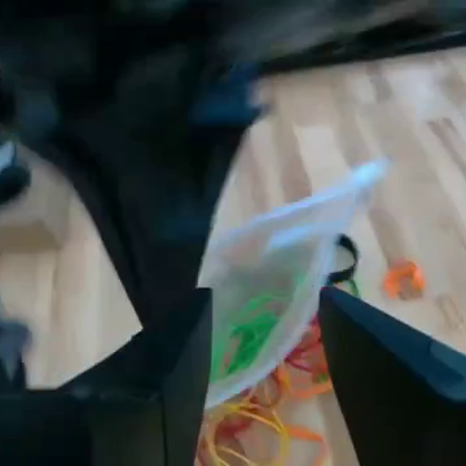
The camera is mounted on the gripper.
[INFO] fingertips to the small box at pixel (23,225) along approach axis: 265 mm
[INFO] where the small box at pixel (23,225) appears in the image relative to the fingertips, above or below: Above
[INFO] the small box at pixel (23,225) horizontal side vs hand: Left
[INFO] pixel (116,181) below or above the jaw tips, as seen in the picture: Above
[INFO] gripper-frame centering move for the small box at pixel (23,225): Left 201 mm; down 66 mm
